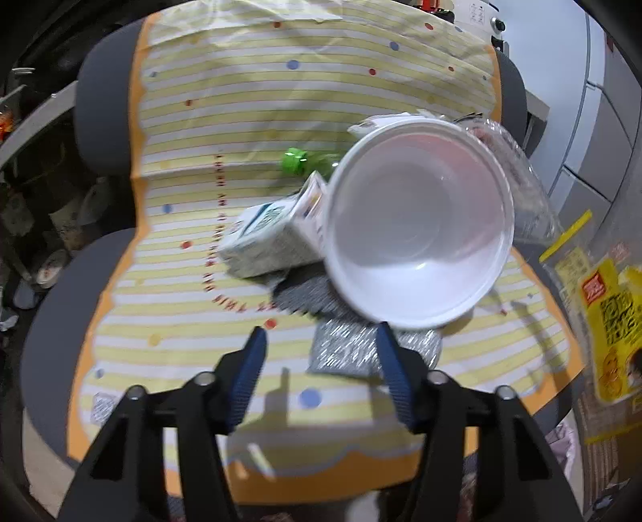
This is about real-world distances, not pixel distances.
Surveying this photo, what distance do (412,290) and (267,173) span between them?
23.3 centimetres

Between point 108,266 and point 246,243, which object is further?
point 108,266

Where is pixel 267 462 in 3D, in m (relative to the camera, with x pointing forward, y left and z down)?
(0.117, 0.032, 0.119)

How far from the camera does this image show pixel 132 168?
0.857 ft

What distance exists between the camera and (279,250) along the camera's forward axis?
17.6 cm

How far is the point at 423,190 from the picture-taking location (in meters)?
0.181

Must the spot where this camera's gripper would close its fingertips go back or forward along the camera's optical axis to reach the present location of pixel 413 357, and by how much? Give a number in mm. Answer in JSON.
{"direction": "back", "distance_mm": 43}

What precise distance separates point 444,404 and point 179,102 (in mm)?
383

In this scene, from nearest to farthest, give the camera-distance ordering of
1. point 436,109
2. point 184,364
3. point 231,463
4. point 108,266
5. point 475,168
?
point 231,463 → point 475,168 → point 184,364 → point 108,266 → point 436,109

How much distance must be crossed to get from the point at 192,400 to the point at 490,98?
1.659ft

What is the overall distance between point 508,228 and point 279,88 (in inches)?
11.14

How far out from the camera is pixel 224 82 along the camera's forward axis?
22.6 centimetres

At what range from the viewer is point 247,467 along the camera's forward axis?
4.46 inches

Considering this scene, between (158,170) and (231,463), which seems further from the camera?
(158,170)

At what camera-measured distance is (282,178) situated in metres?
0.311

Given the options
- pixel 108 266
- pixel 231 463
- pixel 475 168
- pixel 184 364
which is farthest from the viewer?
pixel 108 266

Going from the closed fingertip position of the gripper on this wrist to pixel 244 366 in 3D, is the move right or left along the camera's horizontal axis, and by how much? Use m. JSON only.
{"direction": "left", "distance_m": 0.028}

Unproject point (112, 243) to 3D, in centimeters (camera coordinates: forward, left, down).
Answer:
(26.9, 30.6, -4.1)

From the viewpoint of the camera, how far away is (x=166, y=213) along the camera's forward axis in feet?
0.994

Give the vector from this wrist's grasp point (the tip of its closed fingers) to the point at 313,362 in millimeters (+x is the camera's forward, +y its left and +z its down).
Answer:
(32, 4, 28)

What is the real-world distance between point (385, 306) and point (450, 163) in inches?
4.69

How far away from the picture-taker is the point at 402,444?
0.128 meters

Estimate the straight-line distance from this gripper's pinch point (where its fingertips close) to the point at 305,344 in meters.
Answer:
0.053

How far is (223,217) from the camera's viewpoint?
31.6 cm

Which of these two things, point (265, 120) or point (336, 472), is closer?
point (336, 472)

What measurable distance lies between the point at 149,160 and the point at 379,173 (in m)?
0.309

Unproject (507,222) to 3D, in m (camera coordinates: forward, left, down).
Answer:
(0.138, -0.136, -0.035)
